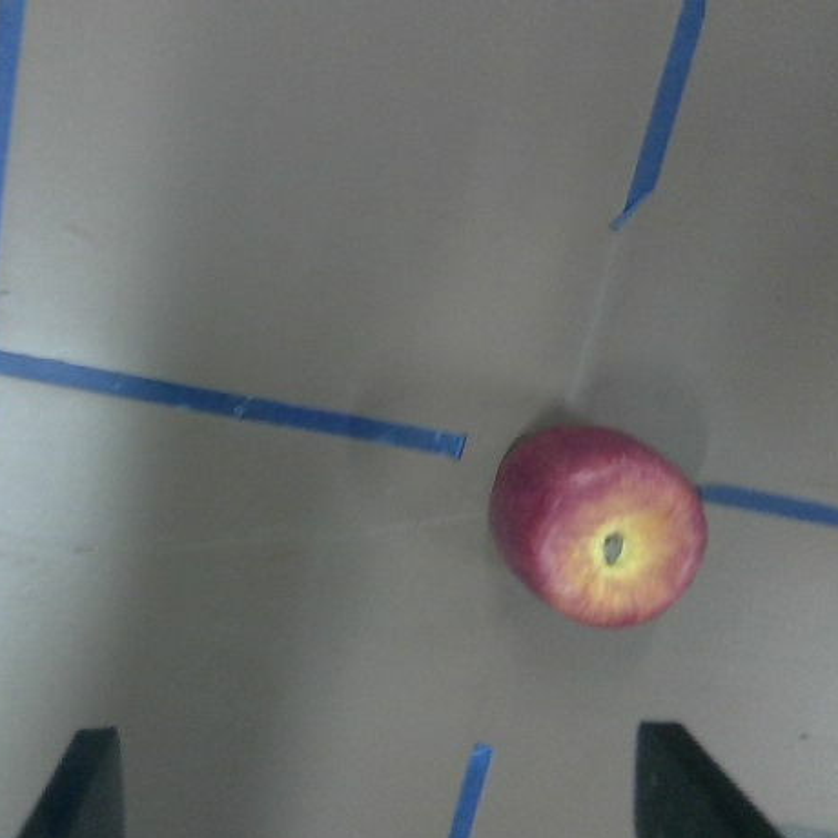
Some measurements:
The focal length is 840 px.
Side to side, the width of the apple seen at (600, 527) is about 3.2 in.
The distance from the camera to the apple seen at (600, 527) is 11.7 in.
